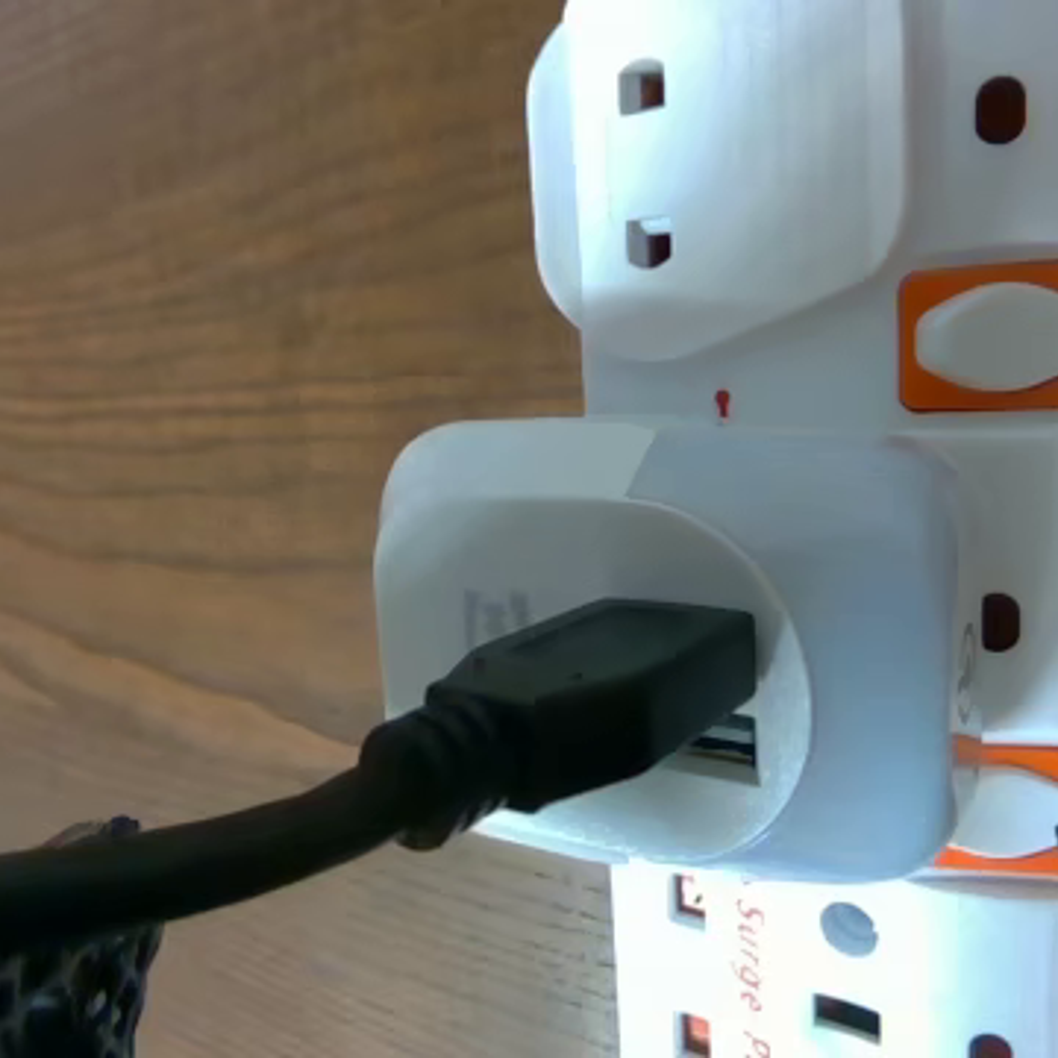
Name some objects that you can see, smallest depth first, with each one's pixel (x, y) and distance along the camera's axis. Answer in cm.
white plug adapter: [850, 559], 8.3 cm
white plug adapter: [709, 174], 11.0 cm

